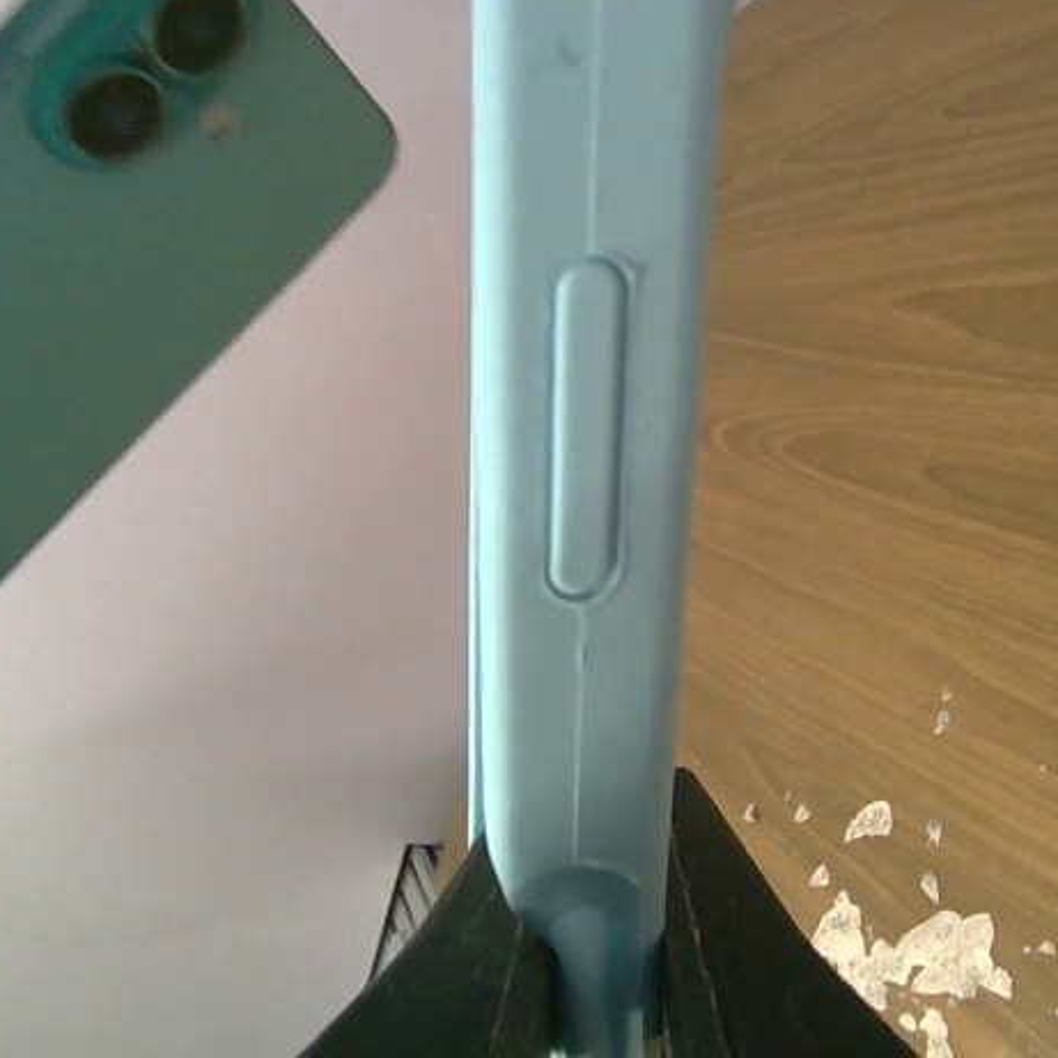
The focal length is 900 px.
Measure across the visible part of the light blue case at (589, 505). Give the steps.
Physical size ≈ 1.2 cm
Edge pixels: (474, 505), (689, 506)
Size in pixels = sqrt((689 - 474)^2 + (506 - 505)^2) = 215 px
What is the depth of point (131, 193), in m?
0.149
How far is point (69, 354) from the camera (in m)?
0.162
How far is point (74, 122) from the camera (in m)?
0.136
